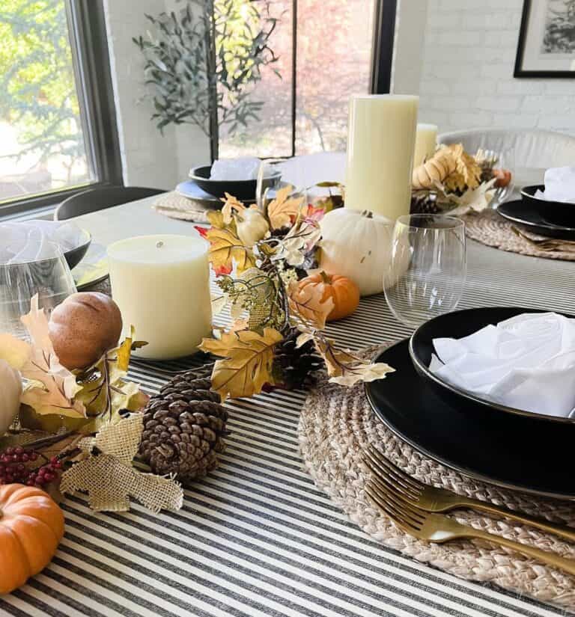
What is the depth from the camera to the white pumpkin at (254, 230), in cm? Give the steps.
Edge pixels: (241, 211), (261, 241)
Real size parallel to the image plane ≈ 3.9 cm
Apparent size = √((261 - 241)² + (241 - 211)²) = 36 px
Focal length ≈ 560 px
Depth = focal length × real size / apparent size = 560 × 3.9 / 36 = 60.7 cm
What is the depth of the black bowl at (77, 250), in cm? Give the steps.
Edge pixels: (89, 234), (67, 264)
Real size parallel to the image plane ≈ 4.4 cm
Apparent size = √((89 - 67)² + (264 - 234)²) = 37 px
Depth = focal length × real size / apparent size = 560 × 4.4 / 37 = 66.6 cm
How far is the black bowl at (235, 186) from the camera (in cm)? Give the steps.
Edge pixels: (189, 175), (279, 182)
Real size parallel to the image plane ≈ 18.1 cm
Apparent size = √((279 - 189)² + (182 - 175)²) = 90 px
Depth = focal length × real size / apparent size = 560 × 18.1 / 90 = 112.6 cm
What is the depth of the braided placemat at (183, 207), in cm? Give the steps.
Edge pixels: (157, 198), (207, 222)
Real size parallel to the image plane ≈ 11.8 cm
Apparent size = √((207 - 157)² + (222 - 198)²) = 55 px
Depth = focal length × real size / apparent size = 560 × 11.8 / 55 = 120.1 cm
